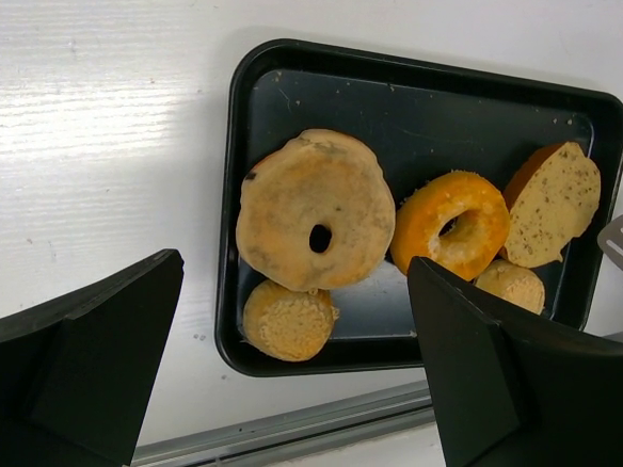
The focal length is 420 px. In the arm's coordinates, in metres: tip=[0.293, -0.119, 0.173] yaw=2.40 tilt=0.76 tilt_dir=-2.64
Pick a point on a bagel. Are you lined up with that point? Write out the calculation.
Bagel: pixel (320, 184)
Where the gripper would land if it went straight down: (245, 209)
Gap right in the image ≈ 0.047 m
Gap up in the image ≈ 0.016 m
Image right, in the arm's axes = (cos(yaw), sin(yaw)) = (cos(2.40), sin(2.40)) = (-0.737, 0.675)
Image up, in the arm's axes = (-sin(yaw), cos(yaw)) = (-0.675, -0.737)
Move = gap right · image right + gap up · image up = 0.047 · (-0.737, 0.675) + 0.016 · (-0.675, -0.737) = (-0.045, 0.020) m
New position = tip + move = (0.293, -0.119) + (-0.045, 0.020) = (0.248, -0.099) m
Length of the move = √((-0.045)² + 0.020²) = 0.049 m
Lined up (within 0.02 m)? 0.049 ≥ 0.02, so no
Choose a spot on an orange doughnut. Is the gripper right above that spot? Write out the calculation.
Orange doughnut: pixel (462, 195)
Where the gripper would land if it went straight down: (245, 209)
Gap right in the image ≈ 0.161 m
Gap up in the image ≈ 0.003 m
Image right, in the arm's axes = (cos(yaw), sin(yaw)) = (cos(2.40), sin(2.40)) = (-0.737, 0.675)
Image up, in the arm's axes = (-sin(yaw), cos(yaw)) = (-0.675, -0.737)
Move = gap right · image right + gap up · image up = 0.161 · (-0.737, 0.675) + 0.003 · (-0.675, -0.737) = (-0.121, 0.106) m
New position = tip + move = (0.293, -0.119) + (-0.121, 0.106) = (0.172, -0.013) m
Length of the move = √((-0.121)² + 0.106²) = 0.161 m
Lined up (within 0.02 m)? 0.161 ≥ 0.02, so no
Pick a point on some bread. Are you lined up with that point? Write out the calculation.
Bread: pixel (552, 195)
Where the gripper would land if it went straight down: (245, 209)
Gap right in the image ≈ 0.257 m
Gap up in the image ≈ -0.001 m
Image right, in the arm's axes = (cos(yaw), sin(yaw)) = (cos(2.40), sin(2.40)) = (-0.737, 0.675)
Image up, in the arm's axes = (-sin(yaw), cos(yaw)) = (-0.675, -0.737)
Move = gap right · image right + gap up · image up = 0.257 · (-0.737, 0.675) + (-0.001) · (-0.675, -0.737) = (-0.189, 0.174) m
New position = tip + move = (0.293, -0.119) + (-0.189, 0.174) = (0.104, 0.055) m
Length of the move = √((-0.189)² + 0.174²) = 0.257 m
Lined up (within 0.02 m)? 0.257 ≥ 0.02, so no
